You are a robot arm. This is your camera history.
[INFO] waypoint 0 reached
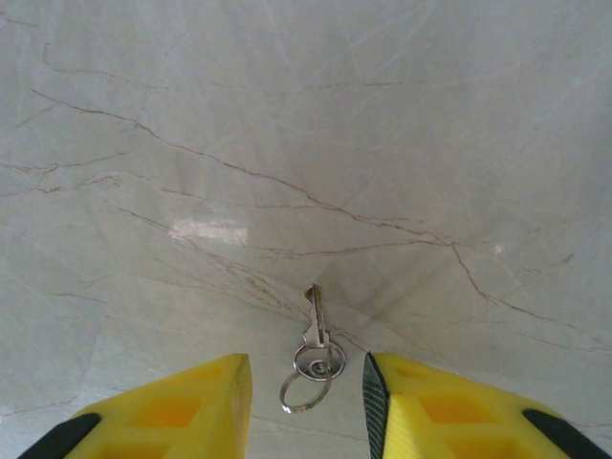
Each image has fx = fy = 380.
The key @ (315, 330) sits 10.1 cm from the camera.
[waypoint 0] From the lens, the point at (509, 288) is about 8.5 cm away.
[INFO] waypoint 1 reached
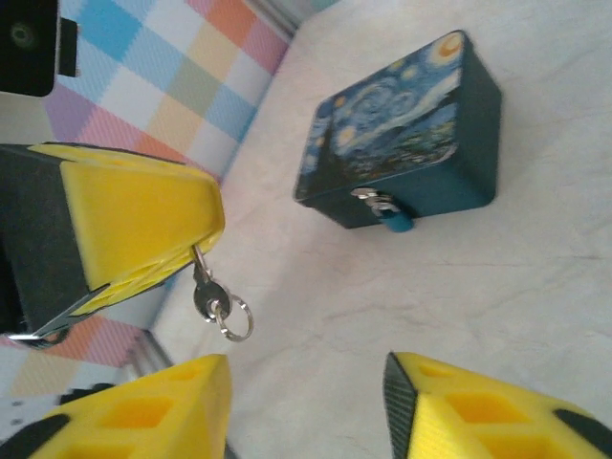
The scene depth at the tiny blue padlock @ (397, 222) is 34.4 cm.
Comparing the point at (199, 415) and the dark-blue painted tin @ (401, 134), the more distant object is the dark-blue painted tin @ (401, 134).
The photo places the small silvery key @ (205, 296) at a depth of 11.6 cm.
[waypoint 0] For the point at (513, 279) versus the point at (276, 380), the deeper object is the point at (276, 380).
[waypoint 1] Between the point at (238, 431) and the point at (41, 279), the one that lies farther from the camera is the point at (238, 431).
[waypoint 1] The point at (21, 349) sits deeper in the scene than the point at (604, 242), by 41.0 cm.
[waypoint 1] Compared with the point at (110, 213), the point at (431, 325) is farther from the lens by 19.6 cm.
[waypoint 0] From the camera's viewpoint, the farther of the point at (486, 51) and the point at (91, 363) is the point at (91, 363).
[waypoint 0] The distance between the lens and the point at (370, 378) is 8.5 cm.
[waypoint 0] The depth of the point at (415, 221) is 8.4 cm.
